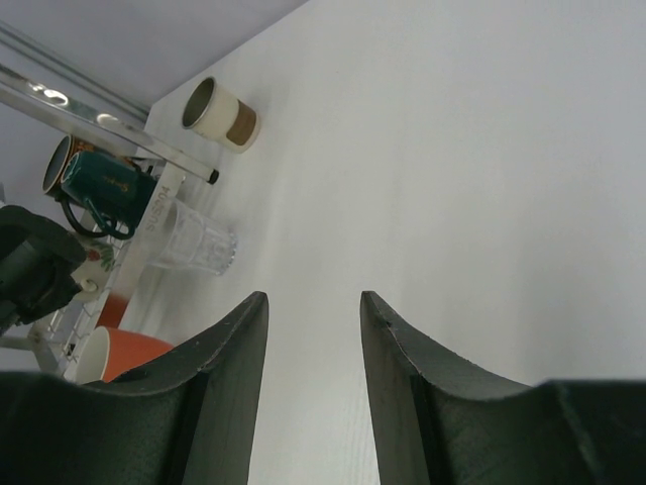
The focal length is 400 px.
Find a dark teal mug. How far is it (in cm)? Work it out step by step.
Location: (113, 189)
Edge pixels: (92, 218), (118, 159)
Span in the image = sqrt((118 - 92)^2 + (218 - 159)^2) = 64 px
Real span: about 9.2 cm
Depth = focal length * real span / span in the image = 400 * 9.2 / 64 = 57.5 cm
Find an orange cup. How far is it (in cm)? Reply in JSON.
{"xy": [113, 351], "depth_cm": 41.0}
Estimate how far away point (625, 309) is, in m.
0.22
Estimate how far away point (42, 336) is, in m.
0.72
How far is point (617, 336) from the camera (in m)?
0.22
